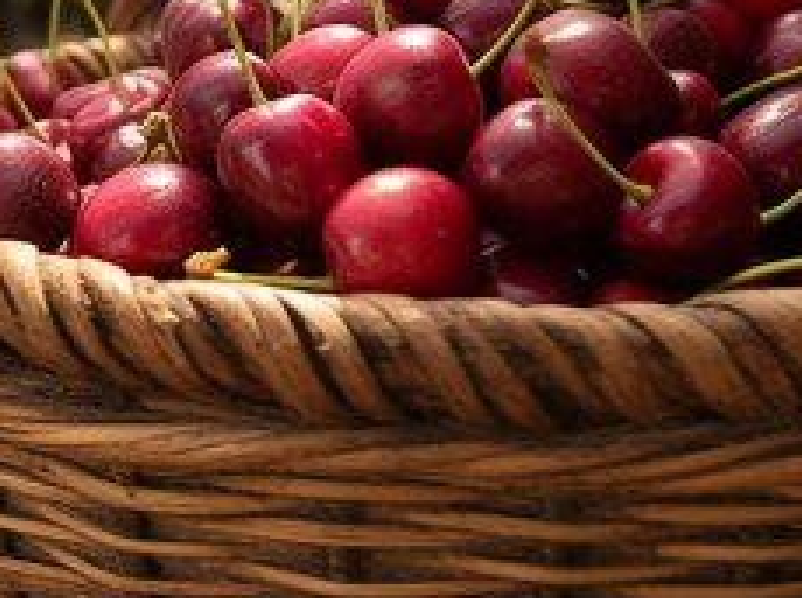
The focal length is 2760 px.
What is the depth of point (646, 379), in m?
0.31
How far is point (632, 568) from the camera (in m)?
0.33
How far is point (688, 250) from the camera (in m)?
0.35
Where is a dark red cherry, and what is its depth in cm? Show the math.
Location: (597, 75)
Opposite edges: (520, 40), (677, 113)
Span in pixels = sqrt((677 - 520)^2 + (113 - 40)^2) = 173 px
True span: about 2.3 cm
Distance = focal length * true span / span in pixels = 2760 * 2.3 / 173 = 36.7 cm
